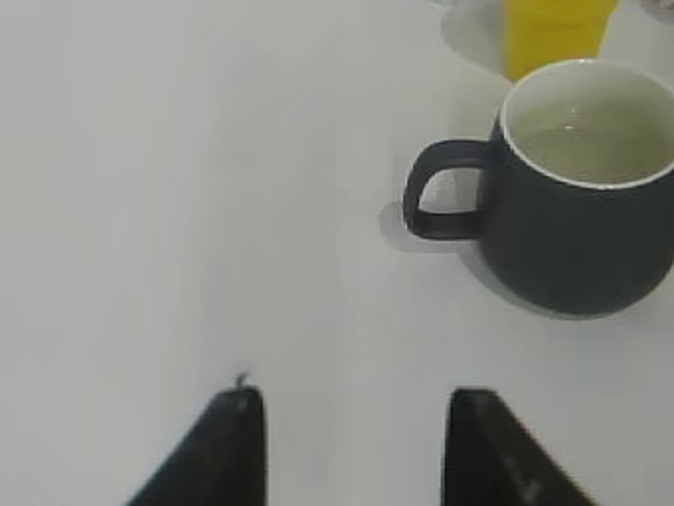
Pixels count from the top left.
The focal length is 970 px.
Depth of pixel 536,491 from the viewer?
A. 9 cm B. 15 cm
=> A
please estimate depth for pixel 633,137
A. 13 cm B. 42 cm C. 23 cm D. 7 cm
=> B
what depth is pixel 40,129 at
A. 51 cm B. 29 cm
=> A
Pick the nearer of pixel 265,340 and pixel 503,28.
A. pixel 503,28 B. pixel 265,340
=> B
